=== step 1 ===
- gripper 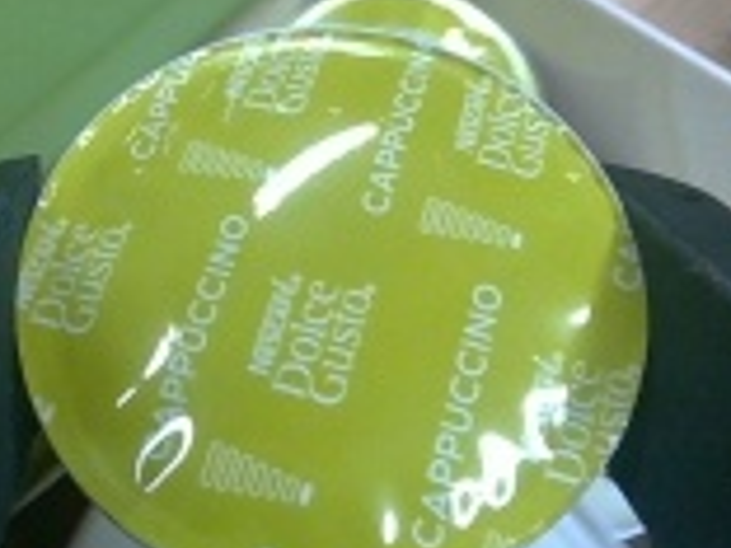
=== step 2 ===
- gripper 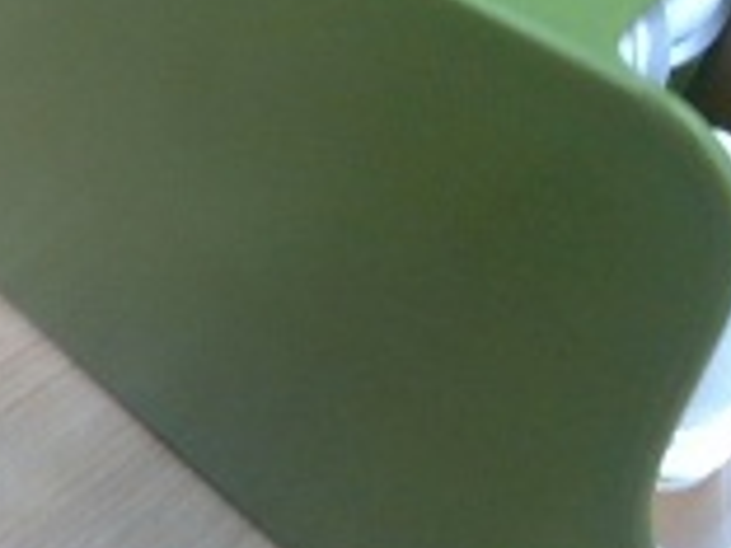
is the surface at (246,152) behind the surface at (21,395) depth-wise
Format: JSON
{"answer": false}
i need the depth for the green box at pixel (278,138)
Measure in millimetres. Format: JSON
{"answer_mm": 117}
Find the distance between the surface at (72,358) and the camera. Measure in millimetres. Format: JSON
{"answer_mm": 211}
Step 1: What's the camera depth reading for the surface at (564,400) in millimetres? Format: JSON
{"answer_mm": 76}
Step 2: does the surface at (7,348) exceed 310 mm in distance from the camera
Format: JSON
{"answer": false}
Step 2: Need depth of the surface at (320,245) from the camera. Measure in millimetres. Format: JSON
{"answer_mm": 123}
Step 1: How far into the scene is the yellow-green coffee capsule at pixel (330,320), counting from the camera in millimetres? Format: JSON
{"answer_mm": 74}
